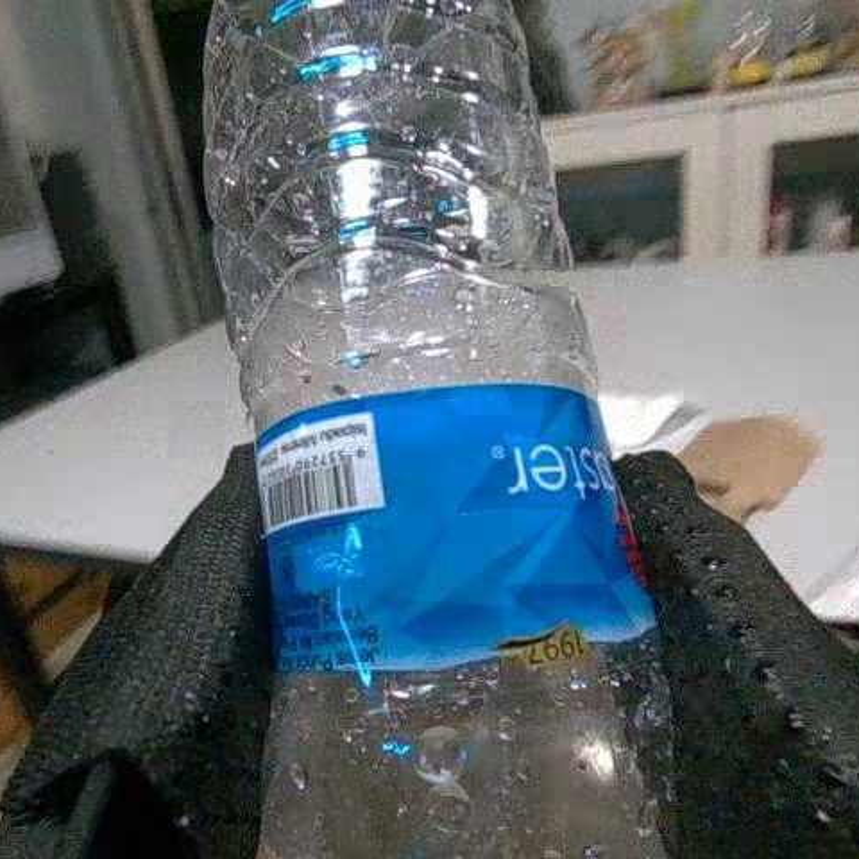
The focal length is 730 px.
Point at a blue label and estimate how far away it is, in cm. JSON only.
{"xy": [446, 523], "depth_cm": 6.8}
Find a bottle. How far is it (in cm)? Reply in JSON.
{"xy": [471, 693], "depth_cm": 6.7}
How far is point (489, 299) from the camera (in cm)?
7.8
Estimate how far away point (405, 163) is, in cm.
8.2
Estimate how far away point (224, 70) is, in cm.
9.0
